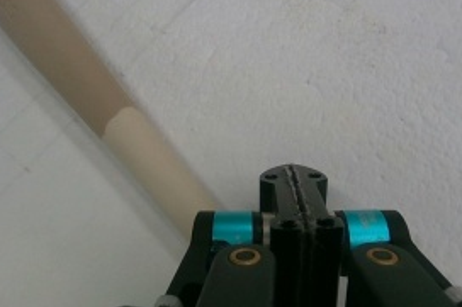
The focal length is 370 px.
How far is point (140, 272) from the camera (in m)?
0.110
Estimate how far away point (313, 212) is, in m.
0.078
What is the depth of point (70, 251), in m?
0.114
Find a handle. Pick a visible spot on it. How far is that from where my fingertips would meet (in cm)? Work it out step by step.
Where the fingertips would meet: at (280, 206), depth ≈ 11.2 cm
Handle: at (95, 109), depth ≈ 12.9 cm
Ahead = object depth − fingertip depth = 12.9 − 11.2 = 1.7 cm
Right of the fingertips ≈ -6.3 cm
Down from the fingertips ≈ -3.3 cm
Total distance = √(ahead² + right² + down²) = √(1.7² + (-6.3)² + (-3.3)²) = 7.3 cm
